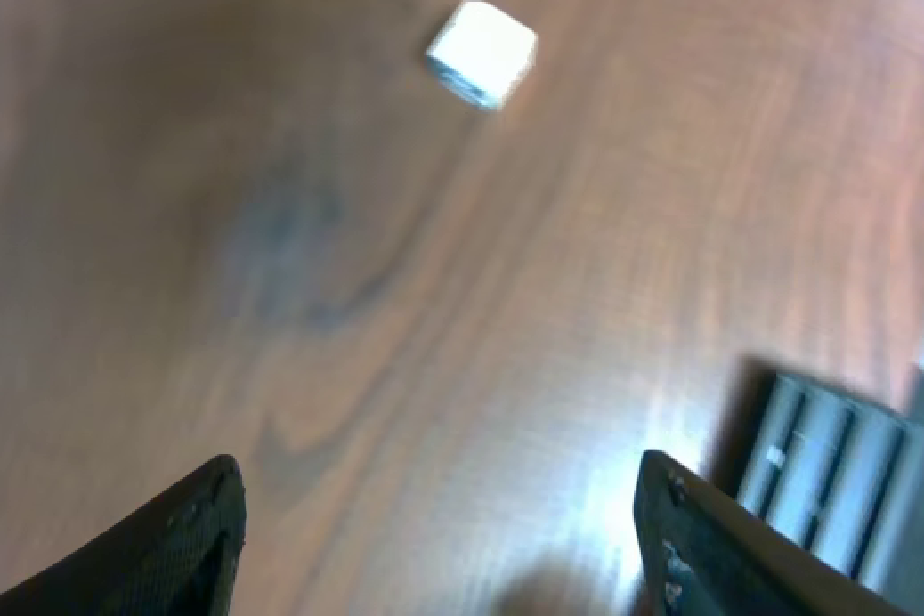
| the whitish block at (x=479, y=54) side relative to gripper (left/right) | right |
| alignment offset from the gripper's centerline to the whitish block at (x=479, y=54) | right: 2.1 cm, up: 6.2 cm |
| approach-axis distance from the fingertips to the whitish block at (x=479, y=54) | 19.8 cm |
